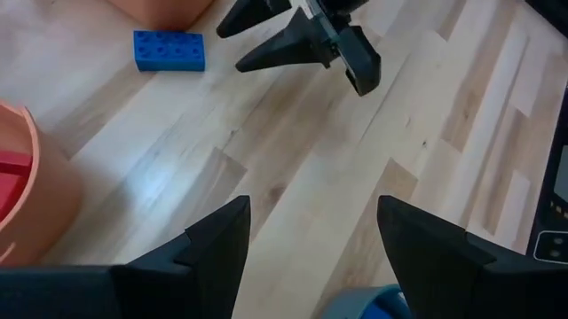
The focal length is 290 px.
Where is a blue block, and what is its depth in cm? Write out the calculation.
Pixel: (169, 51)
Endpoints: (134, 50), (203, 51)
Size in pixels = √((203 - 134)² + (51 - 50)²) = 69 px
Actual size ≈ 6.3 cm
Depth = focal length · actual size / size in pixels = 290 · 6.3 / 69 = 26.5 cm
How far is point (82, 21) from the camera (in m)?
0.278
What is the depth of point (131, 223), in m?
0.250
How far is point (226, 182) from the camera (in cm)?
28.4
